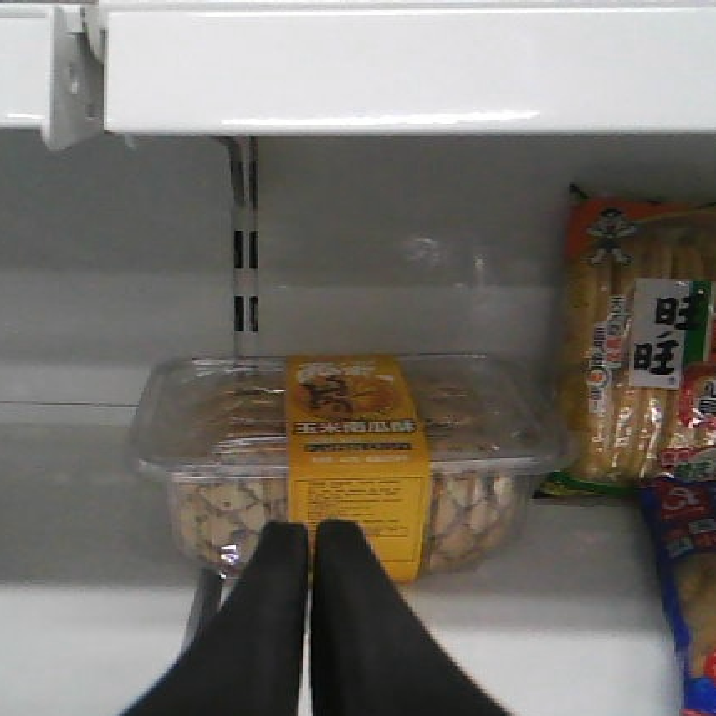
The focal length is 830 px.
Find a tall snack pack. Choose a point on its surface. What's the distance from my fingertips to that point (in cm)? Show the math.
Where the fingertips would meet: pixel (312, 582), depth ≈ 12.0 cm
Tall snack pack: pixel (649, 375), depth ≈ 54.2 cm
Ahead = object depth − fingertip depth = 54.2 − 12.0 = 42.2 cm
Right of the fingertips ≈ 22.1 cm
Down from the fingertips ≈ -3.1 cm
Total distance = √(ahead² + right² + down²) = √(42.2² + 22.1² + (-3.1)²) = 47.7 cm
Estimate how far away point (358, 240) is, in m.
0.60
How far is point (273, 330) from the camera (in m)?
0.63
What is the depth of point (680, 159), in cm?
56.6
